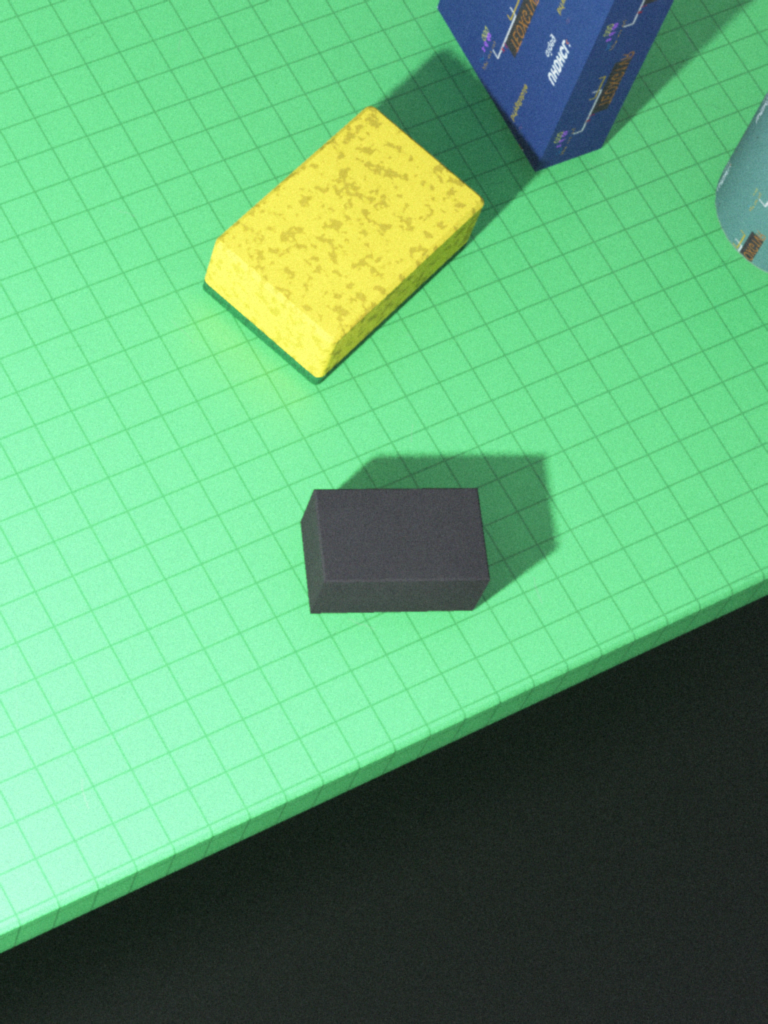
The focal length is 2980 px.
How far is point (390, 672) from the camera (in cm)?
122.4
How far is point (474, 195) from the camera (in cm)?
128.8
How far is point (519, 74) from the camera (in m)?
1.327
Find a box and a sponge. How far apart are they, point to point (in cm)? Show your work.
Box: at (394, 550), depth ≈ 121.2 cm
Sponge: at (342, 244), depth ≈ 126.3 cm
Gap across the image ≈ 13.1 cm
Depth gap = 126.3 - 121.2 = 5.1 cm
Total distance = √(gap across the image² + depth gap²) = √(13.1² + 5.1²) = 14.1 cm
